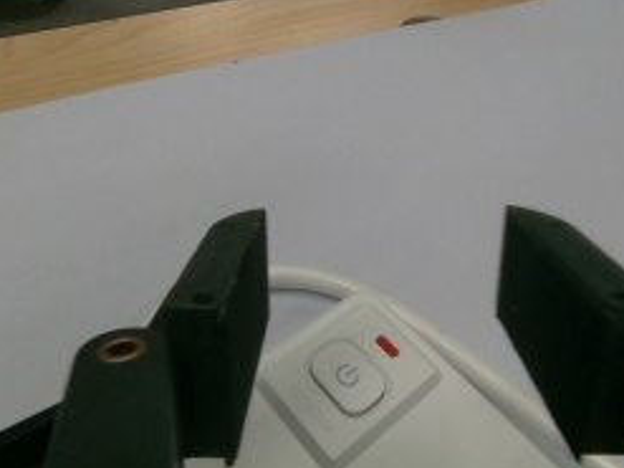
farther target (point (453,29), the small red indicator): point (453,29)
